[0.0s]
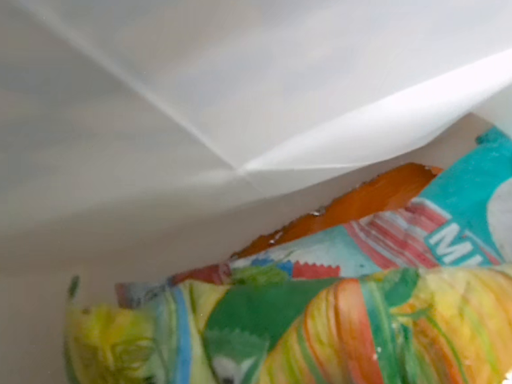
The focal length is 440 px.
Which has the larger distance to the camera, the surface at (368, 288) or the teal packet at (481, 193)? the teal packet at (481, 193)
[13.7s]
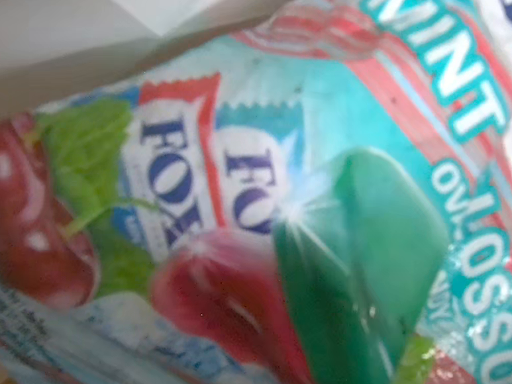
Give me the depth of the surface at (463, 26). approx. 6.9 centimetres
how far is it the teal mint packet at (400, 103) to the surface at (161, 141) approx. 4.0 centimetres
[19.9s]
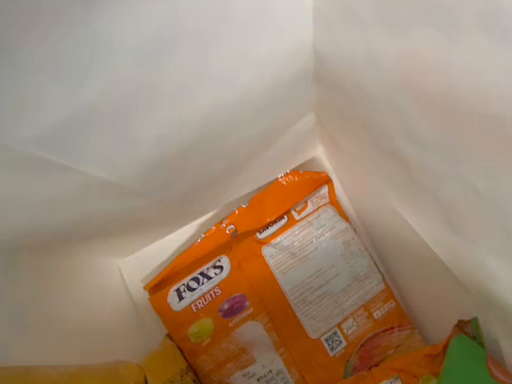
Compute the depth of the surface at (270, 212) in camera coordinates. approx. 28.5 centimetres
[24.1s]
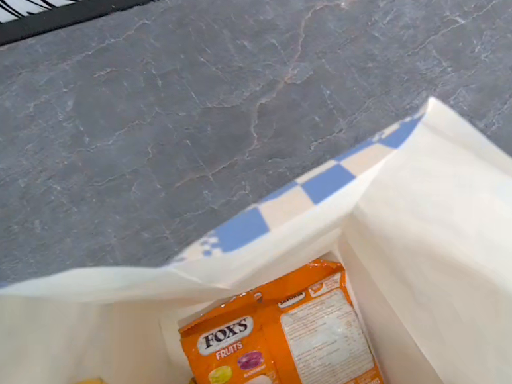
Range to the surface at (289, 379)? approx. 32.2 centimetres
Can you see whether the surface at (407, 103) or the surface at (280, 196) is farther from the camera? the surface at (407, 103)
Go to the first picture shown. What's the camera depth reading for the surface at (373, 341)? approx. 8.3 centimetres
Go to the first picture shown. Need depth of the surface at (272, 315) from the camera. approx. 9.1 centimetres
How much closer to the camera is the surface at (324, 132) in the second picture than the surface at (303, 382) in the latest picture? 24.9 centimetres
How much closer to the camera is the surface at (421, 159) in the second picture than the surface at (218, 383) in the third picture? 19.3 centimetres
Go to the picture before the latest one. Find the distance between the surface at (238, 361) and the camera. approx. 26.5 centimetres
